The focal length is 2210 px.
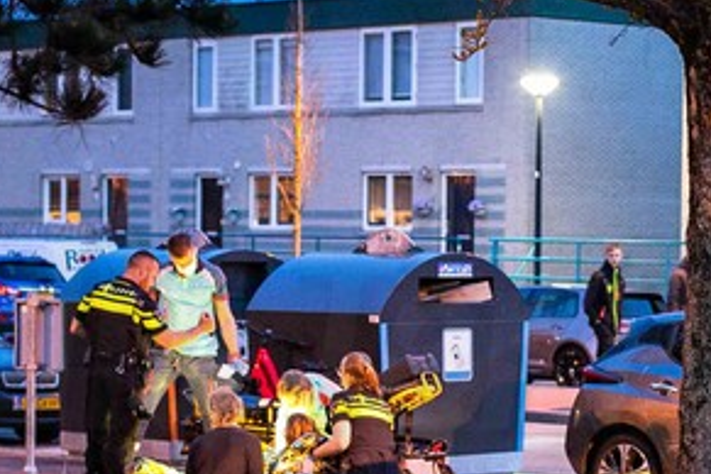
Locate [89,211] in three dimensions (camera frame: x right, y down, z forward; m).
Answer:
(-6.57, -0.62, 55.22)

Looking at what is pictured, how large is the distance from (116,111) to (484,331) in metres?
36.5

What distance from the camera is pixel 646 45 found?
158 ft

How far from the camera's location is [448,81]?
156 feet

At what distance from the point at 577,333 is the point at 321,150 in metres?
16.6

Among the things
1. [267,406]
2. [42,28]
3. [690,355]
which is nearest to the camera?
[690,355]

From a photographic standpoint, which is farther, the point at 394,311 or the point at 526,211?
the point at 526,211

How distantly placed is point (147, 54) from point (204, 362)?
549 centimetres

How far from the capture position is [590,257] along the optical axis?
4532 centimetres

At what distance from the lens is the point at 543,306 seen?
115 feet

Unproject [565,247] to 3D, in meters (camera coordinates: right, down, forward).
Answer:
(4.36, 0.22, 45.79)

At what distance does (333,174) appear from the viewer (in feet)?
163

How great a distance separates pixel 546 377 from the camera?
34951mm

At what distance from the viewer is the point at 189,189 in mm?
52631

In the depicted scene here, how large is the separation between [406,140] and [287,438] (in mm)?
32779

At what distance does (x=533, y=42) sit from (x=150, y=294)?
101ft

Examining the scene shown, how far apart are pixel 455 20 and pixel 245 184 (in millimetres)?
7365

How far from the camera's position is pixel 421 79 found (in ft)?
157

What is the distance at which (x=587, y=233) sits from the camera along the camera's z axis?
156 feet

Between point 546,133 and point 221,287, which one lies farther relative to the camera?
point 546,133

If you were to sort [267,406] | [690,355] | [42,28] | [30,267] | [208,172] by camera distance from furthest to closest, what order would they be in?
[208,172] → [30,267] → [267,406] → [42,28] → [690,355]

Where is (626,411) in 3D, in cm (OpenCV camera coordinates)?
(208, 134, 1690)

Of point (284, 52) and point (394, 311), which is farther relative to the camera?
point (284, 52)
